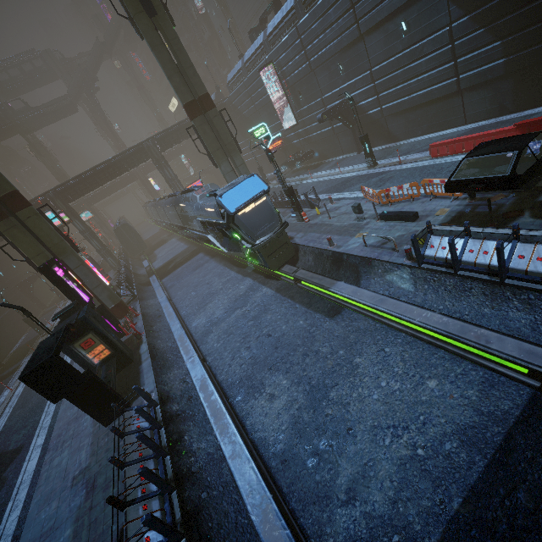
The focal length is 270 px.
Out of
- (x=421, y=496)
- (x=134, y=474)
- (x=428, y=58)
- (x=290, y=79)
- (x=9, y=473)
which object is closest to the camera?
(x=421, y=496)

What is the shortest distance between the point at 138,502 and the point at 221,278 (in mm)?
14731

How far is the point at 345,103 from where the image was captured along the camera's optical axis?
79.3 feet

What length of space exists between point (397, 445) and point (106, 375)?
1210 centimetres

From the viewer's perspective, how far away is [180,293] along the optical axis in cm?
2195

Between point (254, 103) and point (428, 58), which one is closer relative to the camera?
point (428, 58)

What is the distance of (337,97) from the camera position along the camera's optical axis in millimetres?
25125

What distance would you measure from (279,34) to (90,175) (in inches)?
1070

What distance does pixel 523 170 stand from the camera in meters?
7.95

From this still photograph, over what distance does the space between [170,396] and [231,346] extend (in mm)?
3265

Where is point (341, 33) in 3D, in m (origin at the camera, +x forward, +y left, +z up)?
(21.33, -5.57, 18.70)

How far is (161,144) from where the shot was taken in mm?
37469

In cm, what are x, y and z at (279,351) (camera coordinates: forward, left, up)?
(1110, -33, -331)

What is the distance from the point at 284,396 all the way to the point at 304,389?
76 cm

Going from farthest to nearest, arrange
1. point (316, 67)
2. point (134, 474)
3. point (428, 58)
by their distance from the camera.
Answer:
point (316, 67) > point (428, 58) > point (134, 474)

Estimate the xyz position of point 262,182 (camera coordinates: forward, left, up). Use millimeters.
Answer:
(14031, 460, 4582)

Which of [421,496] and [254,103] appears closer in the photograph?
[421,496]

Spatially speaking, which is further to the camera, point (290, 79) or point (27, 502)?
point (290, 79)

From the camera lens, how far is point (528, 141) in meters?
8.15

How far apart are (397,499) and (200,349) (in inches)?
411

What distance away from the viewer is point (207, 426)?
9.61 metres

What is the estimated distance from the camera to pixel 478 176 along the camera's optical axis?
8.87 m

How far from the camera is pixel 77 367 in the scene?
16938 mm
